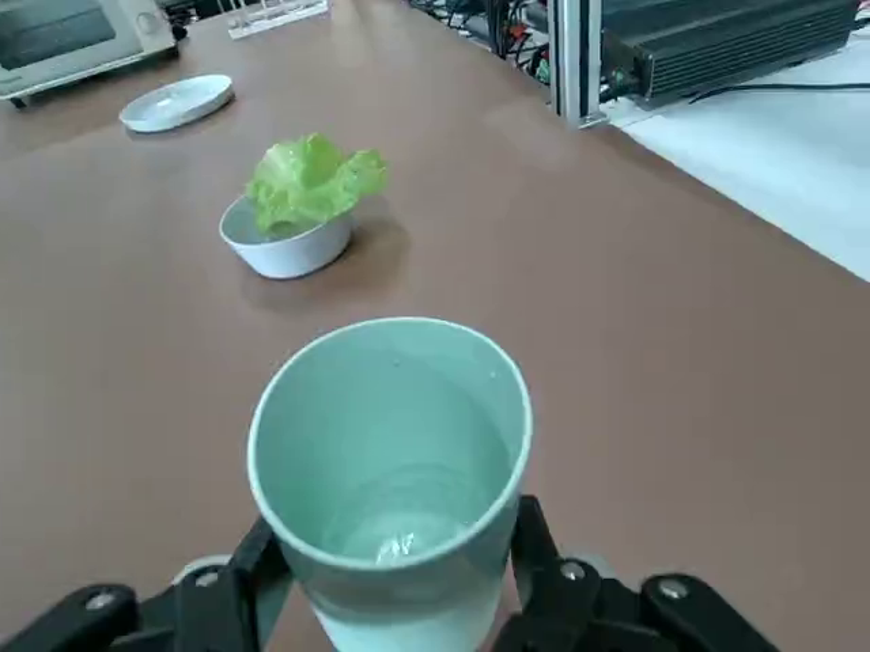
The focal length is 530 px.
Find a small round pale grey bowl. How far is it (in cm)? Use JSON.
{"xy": [294, 257], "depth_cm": 44.5}
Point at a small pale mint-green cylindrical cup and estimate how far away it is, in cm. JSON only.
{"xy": [390, 440], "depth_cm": 16.8}
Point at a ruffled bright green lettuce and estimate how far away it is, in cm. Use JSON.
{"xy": [303, 184], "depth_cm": 47.2}
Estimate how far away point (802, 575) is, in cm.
23.5
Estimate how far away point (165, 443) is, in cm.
36.0
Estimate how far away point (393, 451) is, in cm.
17.1
